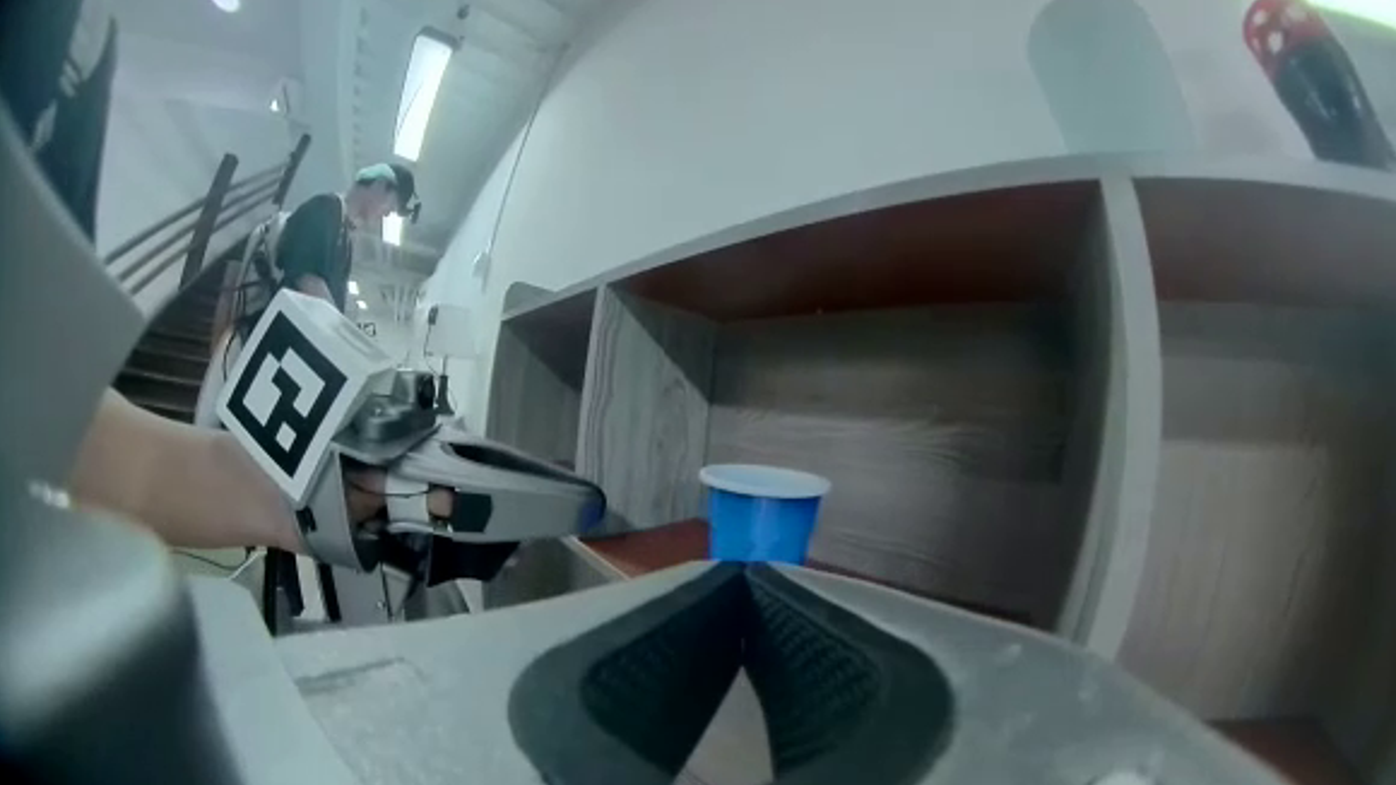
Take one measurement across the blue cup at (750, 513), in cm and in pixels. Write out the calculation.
Physical size ≈ 5.8 cm
Endpoints: (709, 511), (817, 517)
Size in pixels = √((817 - 709)² + (517 - 511)²) = 108 px
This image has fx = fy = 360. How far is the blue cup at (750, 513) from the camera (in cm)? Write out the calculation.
Distance from the camera = focal length · physical size / size in pixels = 360 · 5.8 / 108 = 19.3 cm
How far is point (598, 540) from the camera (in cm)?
26.0
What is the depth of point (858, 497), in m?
0.26
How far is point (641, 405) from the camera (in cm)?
30.2
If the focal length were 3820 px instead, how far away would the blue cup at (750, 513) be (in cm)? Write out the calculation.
Distance from the camera = focal length · physical size / size in pixels = 3820 · 5.8 / 108 = 205.1 cm
